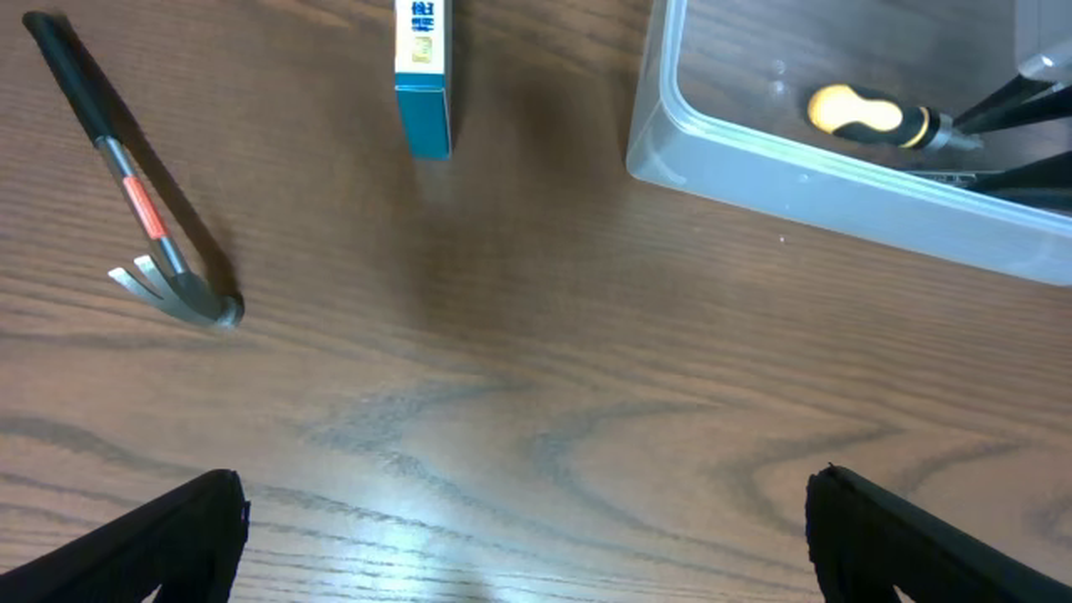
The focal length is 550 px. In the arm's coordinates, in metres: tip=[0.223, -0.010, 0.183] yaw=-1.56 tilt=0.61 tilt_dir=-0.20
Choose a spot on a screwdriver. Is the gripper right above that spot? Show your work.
Screwdriver: pixel (858, 114)
Going straight down, the gripper lands at: (485, 415)
Offset right in the picture ≈ 0.198 m
Offset up in the picture ≈ 0.163 m
Picture right, in the arm's axes = (cos(yaw), sin(yaw)) = (cos(-1.56), sin(-1.56)) = (0.011, -1.000)
Picture up, in the arm's axes = (-sin(yaw), cos(yaw)) = (1.000, 0.011)
Move = offset right × picture right + offset up × picture up = 0.198 × (0.011, -1.000) + 0.163 × (1.000, 0.011) = (0.165, -0.196) m
Target = tip + move = (0.223, -0.010) + (0.165, -0.196) = (0.388, -0.206) m
Distance to move = √(0.165² + (-0.196)²) = 0.256 m
Lined up (within 0.02 m)? 0.256 ≥ 0.02, so no
